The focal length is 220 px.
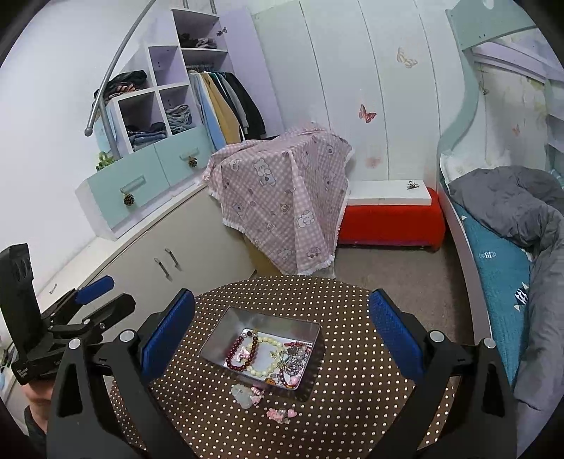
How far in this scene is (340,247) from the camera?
1536 mm

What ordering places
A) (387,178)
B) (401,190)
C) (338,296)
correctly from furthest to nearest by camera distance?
(387,178), (401,190), (338,296)

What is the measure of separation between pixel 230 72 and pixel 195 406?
5.425 ft

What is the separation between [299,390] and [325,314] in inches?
5.95

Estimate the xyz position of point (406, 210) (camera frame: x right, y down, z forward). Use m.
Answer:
(0.755, -0.121, 1.145)

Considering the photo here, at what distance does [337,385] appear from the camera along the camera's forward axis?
0.226 metres

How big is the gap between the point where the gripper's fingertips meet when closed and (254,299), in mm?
291

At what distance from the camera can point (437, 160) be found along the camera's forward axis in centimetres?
116.9

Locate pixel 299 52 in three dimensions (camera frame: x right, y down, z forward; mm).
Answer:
(127, -1226, 1125)

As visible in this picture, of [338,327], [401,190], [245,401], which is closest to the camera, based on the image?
[245,401]

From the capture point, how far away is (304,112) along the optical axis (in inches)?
54.83

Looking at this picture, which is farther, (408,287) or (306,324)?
(408,287)

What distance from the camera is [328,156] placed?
46.33 inches

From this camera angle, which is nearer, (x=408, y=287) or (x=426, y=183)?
(x=408, y=287)

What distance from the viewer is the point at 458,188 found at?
898mm

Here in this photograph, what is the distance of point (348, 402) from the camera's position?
7.87 inches

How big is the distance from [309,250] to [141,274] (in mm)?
731

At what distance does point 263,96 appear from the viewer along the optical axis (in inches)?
53.40

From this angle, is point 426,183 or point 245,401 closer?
point 245,401

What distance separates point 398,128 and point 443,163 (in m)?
0.381

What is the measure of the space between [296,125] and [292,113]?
0.092 metres

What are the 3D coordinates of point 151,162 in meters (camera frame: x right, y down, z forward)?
(-0.595, -0.310, 0.839)

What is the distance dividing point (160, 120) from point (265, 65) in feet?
2.807

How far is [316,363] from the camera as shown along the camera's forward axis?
9.45 inches

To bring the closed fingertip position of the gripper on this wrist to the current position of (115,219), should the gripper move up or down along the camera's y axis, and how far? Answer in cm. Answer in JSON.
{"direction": "up", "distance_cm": 8.1}

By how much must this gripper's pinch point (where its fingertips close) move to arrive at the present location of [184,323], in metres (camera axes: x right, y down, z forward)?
(-0.049, 0.009, -0.036)

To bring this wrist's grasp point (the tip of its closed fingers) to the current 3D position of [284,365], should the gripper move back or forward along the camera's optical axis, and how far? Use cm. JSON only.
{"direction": "forward", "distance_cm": 13.8}
